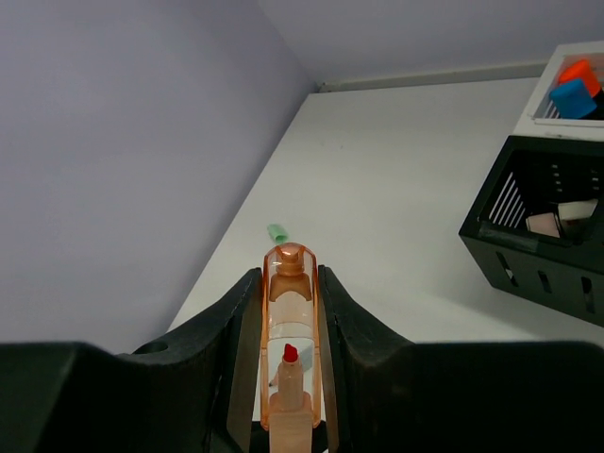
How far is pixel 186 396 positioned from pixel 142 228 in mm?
674

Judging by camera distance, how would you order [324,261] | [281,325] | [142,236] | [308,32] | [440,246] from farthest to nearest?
1. [308,32]
2. [142,236]
3. [324,261]
4. [440,246]
5. [281,325]

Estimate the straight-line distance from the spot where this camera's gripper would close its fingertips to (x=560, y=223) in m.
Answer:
0.314

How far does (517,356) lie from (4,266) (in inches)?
27.24

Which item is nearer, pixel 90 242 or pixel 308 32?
pixel 90 242

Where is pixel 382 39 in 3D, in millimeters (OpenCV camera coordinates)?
(139, -335, 653)

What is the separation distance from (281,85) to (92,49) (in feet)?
1.190

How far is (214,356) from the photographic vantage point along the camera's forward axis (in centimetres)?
6.9

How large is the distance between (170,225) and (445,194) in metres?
0.487

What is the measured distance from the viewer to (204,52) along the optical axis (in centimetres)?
67.2

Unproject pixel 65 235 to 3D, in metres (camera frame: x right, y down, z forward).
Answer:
(-0.380, 0.010, 0.589)

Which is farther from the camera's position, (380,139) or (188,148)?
(188,148)

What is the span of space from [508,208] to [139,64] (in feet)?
1.921

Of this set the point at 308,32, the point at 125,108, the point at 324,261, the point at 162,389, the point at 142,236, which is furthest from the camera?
the point at 308,32

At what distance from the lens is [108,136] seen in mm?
600

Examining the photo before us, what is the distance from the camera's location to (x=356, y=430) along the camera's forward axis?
0.201 ft

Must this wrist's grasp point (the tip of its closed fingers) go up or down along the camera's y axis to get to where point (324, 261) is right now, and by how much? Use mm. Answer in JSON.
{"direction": "down", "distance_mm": 30}

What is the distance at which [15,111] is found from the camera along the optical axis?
51.7 centimetres

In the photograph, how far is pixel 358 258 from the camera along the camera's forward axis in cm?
53.0

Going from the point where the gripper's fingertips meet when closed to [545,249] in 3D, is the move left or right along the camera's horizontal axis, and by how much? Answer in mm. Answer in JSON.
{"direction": "right", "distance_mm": 183}

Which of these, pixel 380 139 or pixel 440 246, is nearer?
pixel 440 246

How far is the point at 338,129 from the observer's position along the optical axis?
70.3 cm

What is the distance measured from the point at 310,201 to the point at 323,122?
0.631ft

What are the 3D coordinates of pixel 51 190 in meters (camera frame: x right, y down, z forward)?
(-0.385, -0.060, 0.564)

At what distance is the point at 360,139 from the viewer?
65.2 cm

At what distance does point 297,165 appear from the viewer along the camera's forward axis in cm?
72.1

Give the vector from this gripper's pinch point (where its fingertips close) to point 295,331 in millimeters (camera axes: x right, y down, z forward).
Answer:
(2, 22, 1)
